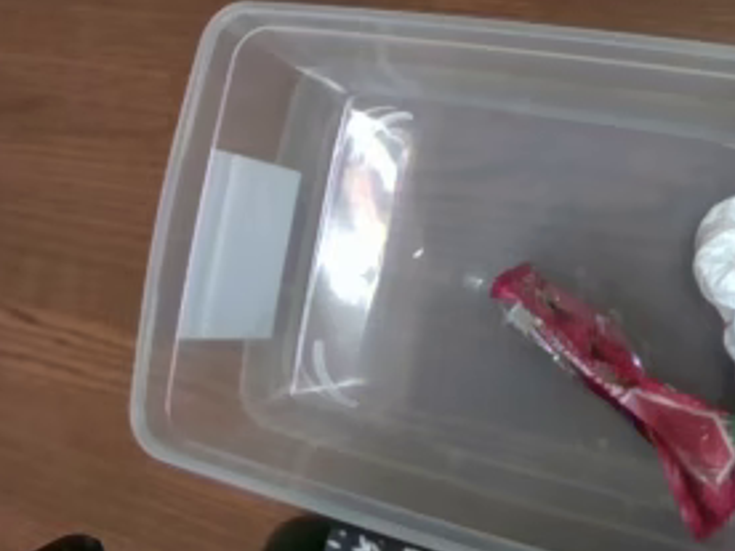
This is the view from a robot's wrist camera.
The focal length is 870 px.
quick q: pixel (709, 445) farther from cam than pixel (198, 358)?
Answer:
Nope.
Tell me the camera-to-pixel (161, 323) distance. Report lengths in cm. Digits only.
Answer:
37
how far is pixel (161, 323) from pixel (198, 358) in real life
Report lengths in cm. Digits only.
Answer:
3
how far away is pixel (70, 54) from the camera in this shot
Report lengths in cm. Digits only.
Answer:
55
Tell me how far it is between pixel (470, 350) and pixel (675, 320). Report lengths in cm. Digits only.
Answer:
10
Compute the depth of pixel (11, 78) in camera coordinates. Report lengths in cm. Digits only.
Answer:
57
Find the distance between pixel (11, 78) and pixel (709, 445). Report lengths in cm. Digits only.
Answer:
46
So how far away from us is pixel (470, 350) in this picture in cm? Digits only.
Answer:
41
